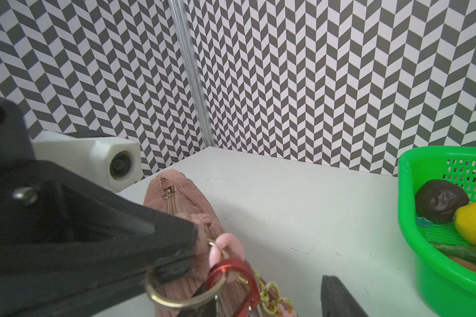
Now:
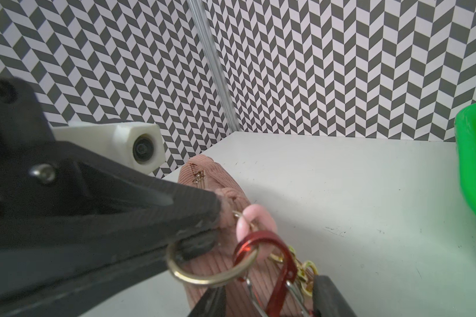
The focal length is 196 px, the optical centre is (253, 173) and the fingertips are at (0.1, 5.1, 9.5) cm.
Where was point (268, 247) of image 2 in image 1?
[236, 273]
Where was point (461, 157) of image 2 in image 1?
[400, 192]
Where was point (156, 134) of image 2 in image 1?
[136, 151]
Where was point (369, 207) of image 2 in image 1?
[329, 230]
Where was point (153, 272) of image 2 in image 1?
[129, 295]
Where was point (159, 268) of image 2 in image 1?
[136, 292]
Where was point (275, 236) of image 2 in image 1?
[243, 264]
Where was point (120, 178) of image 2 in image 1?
[103, 204]
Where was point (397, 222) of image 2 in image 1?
[352, 246]
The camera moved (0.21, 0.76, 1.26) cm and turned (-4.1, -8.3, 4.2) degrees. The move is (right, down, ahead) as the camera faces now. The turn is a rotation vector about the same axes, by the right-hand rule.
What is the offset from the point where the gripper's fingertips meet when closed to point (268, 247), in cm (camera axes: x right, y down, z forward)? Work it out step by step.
Match in image 1: (236, 273)
Lens distortion: small
Without the rotation = (236, 273) rotated by (4.1, 8.3, -4.2) degrees = (271, 256)
Shift in y = 256 − 247 = 9 px, too small to triangulate
Depth ≈ 9.5 cm
Right of the camera ≈ 0.7 cm
Down from the camera ≈ 3.3 cm
Offset = (right, down, depth) − fingertips = (0.7, 3.3, 9.5) − (0.1, 5.1, 9.5) = (0.6, -1.8, 0.0) cm
Is that point where the fingertips would close? maybe
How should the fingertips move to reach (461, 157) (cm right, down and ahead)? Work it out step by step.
Match in image 1: (400, 192)
Lens distortion: small
Without the rotation = (400, 192) rotated by (4.1, 8.3, -4.2) degrees = (450, 166)
Shift in x = 450 − 461 = -11 px
Pixels from centre = 450 − 253 = 197 px
Depth = (focal length × move right − pixels from centre × move ahead) / shift = (196 × 0.21 − 197 × 1.26) / (-11) = (41.16 − 248.22) / (-11) = -207.06 / (-11) = 18.8 cm
Right of the camera = (x − centre x) × depth / focal length = (461 − 253) × 18.8 / 196 = 20.0 cm
Down from the camera = (y − centre y) × depth / focal length = (157 − 173) × 18.8 / 196 = -1.5 cm
Offset = (right, down, depth) − fingertips = (20.0, -1.5, 18.8) − (0.1, 5.1, 9.5) = (19.9, -6.6, 9.3) cm
Is that point where the fingertips would close? no
